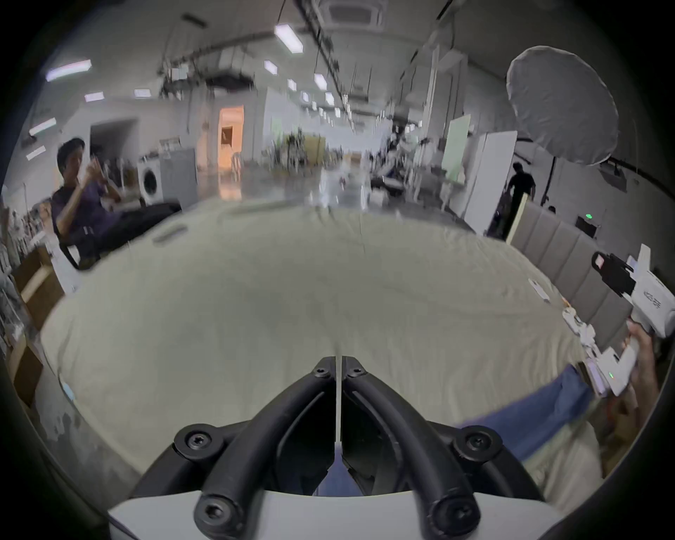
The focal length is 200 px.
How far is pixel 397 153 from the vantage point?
11.268 feet

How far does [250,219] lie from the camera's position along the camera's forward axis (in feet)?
2.277

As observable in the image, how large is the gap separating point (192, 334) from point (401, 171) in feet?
14.667

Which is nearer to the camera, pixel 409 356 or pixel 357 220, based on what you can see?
pixel 409 356

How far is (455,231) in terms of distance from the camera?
0.902 metres

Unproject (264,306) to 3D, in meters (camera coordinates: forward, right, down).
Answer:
(0.358, -0.138, 0.067)

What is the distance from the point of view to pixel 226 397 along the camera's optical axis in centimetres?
20.7

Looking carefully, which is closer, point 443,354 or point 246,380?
point 246,380

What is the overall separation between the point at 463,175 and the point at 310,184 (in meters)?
2.984

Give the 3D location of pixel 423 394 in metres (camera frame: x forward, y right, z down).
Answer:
(0.250, 0.130, 0.188)

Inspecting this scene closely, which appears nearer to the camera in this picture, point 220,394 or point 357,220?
point 220,394

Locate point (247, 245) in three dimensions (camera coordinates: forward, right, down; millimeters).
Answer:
(533, -259, -71)

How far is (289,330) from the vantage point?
0.321 meters

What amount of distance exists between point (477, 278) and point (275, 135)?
7.317 meters

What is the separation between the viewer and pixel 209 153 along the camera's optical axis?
17.897ft

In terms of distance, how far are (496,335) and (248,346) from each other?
521mm

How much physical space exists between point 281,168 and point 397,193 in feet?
10.890

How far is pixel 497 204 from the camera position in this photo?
216.1 centimetres

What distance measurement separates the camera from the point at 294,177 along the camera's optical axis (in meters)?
4.170

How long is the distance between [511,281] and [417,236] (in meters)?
0.425

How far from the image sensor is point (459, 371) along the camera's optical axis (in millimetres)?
284

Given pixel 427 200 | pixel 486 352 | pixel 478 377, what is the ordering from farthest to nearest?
pixel 427 200 → pixel 486 352 → pixel 478 377

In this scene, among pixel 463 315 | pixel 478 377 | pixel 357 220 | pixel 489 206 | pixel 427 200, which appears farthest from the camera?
pixel 427 200
